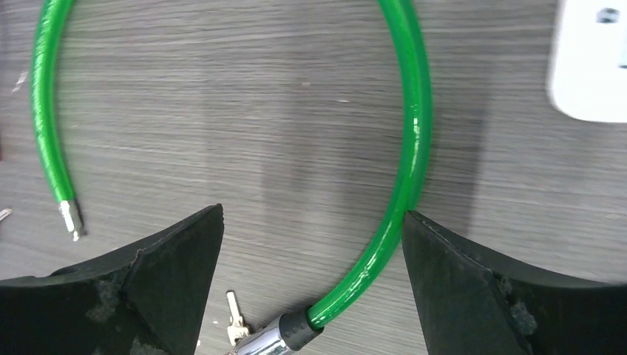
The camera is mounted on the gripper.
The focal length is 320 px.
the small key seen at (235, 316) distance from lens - 21.8 cm.
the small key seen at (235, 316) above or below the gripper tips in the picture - Below.
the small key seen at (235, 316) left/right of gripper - Left.
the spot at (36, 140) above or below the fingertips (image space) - Above.
